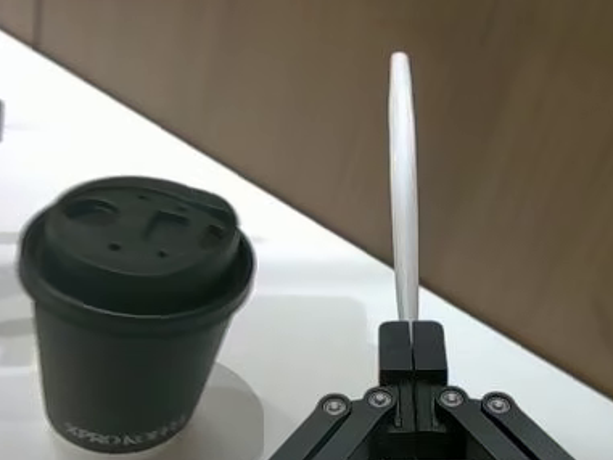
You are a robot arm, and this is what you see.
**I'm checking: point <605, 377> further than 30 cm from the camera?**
Yes

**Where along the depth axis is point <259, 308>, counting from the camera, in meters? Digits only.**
0.385

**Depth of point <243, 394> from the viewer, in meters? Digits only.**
0.326

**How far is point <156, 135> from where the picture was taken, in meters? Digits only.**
0.539

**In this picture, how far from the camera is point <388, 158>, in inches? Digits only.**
17.1

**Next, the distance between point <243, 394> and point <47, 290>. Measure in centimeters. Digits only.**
13.2

